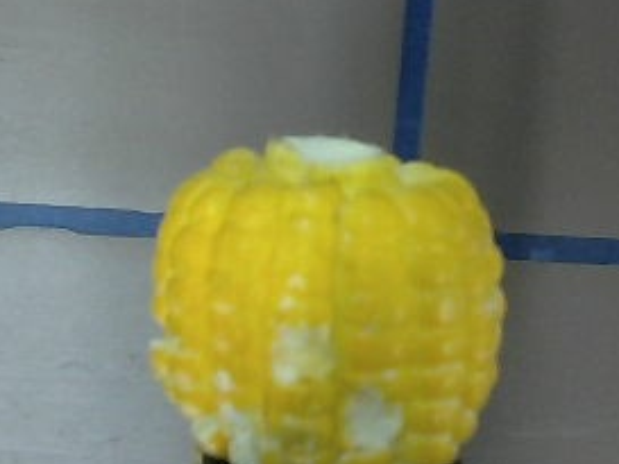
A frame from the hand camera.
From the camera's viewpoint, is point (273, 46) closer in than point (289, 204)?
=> no
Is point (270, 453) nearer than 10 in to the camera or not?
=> yes
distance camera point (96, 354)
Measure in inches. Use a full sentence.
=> In camera coordinates, point (96, 354) has a depth of 15.5 in.
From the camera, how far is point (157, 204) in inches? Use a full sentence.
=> Point (157, 204) has a depth from the camera of 15.1 in.
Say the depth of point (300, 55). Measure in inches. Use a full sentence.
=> Point (300, 55) sits 14.8 in from the camera.
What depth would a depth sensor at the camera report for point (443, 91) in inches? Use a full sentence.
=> The camera is separated from point (443, 91) by 15.1 in.
